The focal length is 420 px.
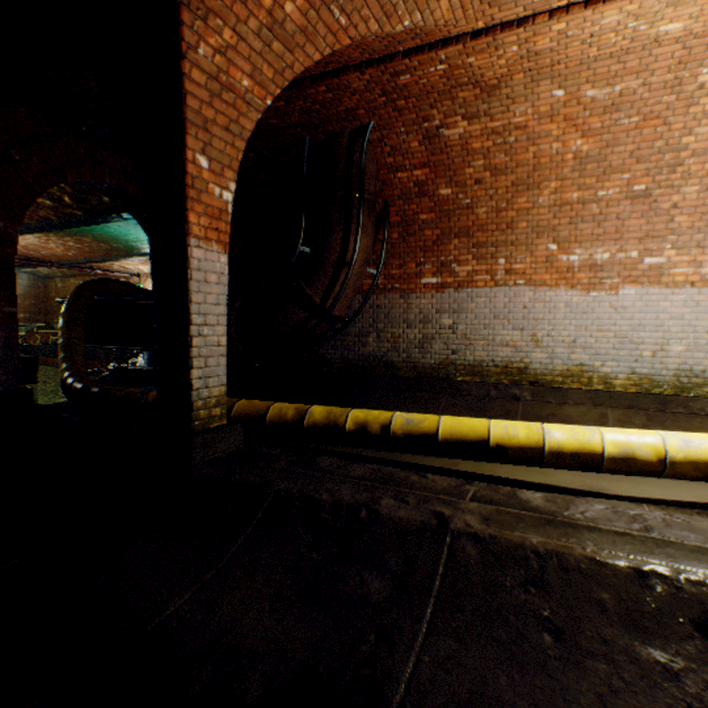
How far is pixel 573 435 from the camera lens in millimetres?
3813

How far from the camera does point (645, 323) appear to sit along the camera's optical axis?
6.27m

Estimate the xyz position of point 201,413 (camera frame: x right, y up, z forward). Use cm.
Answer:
(-134, -53, 369)

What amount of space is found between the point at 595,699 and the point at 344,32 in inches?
199

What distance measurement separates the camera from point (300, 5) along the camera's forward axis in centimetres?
355

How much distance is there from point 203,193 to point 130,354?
22.7m

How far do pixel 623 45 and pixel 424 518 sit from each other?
545cm

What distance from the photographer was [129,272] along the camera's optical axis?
83.3ft

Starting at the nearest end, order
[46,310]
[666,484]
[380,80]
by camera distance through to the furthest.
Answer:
[666,484] → [380,80] → [46,310]

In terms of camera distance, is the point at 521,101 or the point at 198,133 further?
the point at 521,101

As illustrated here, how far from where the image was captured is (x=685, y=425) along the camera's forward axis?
5773 millimetres

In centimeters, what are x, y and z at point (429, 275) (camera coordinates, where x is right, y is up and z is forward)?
(138, 141, 766)

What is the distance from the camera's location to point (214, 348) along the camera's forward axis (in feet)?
12.4

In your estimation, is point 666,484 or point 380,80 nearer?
point 666,484

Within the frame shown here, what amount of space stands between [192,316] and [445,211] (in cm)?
517

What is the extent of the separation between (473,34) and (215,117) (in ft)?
10.1

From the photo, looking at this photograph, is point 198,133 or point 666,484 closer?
point 198,133

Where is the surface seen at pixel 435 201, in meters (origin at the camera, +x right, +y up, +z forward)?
(1.40, 2.59, 7.22)

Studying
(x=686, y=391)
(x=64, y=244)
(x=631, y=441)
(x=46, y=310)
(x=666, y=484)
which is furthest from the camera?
(x=46, y=310)

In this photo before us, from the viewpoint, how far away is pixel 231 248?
31.1 feet

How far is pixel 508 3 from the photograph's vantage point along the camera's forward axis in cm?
424

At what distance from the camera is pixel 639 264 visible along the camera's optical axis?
6249mm

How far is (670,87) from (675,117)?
42 centimetres
